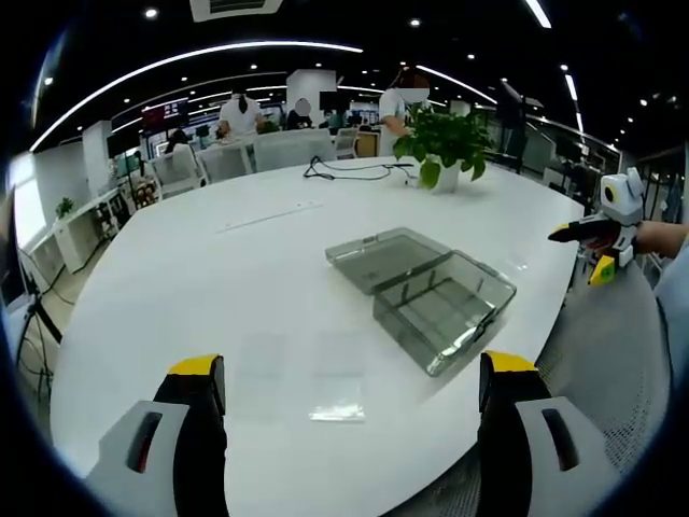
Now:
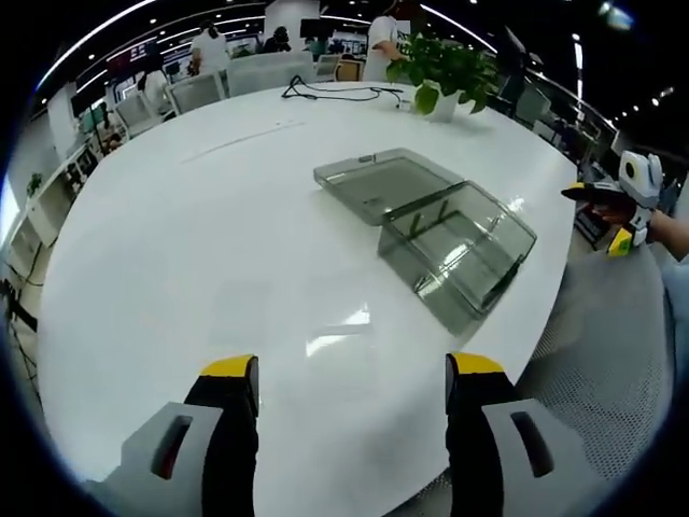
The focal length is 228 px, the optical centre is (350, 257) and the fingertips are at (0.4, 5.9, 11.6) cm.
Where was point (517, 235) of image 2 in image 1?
[499, 290]
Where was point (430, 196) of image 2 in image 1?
[418, 267]
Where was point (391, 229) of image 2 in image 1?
[381, 298]
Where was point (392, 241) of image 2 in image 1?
[382, 308]
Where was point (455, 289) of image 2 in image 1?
[438, 342]
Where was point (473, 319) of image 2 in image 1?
[453, 363]
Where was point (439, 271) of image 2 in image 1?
[424, 329]
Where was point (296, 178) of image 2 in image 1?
[310, 254]
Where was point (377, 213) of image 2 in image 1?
[370, 285]
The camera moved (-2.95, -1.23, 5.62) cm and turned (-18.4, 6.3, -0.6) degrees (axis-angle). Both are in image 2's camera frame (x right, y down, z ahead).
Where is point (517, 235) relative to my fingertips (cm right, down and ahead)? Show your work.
Same point in image 1: (499, 290)
Lens distortion: too large to triangulate
Estimated depth ≈ 21.8 cm
Right of the camera ≈ 20.0 cm
Down from the camera ≈ -2.6 cm
From the fingertips = (right, down, depth) - fingertips = (20.0, -2.6, 21.8) - (0.4, 5.9, 11.6) = (19.6, -8.5, 10.2) cm
Would the fingertips close on that exact spot? no
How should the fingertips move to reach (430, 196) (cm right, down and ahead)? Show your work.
Same point in image 1: (418, 267)
Lens distortion: too large to triangulate
Estimated depth ≈ 22.1 cm
Right of the camera ≈ 8.3 cm
Down from the camera ≈ -6.3 cm
From the fingertips = (right, down, depth) - fingertips = (8.3, -6.3, 22.1) - (0.4, 5.9, 11.6) = (7.9, -12.2, 10.5) cm
Would the fingertips close on that exact spot? no
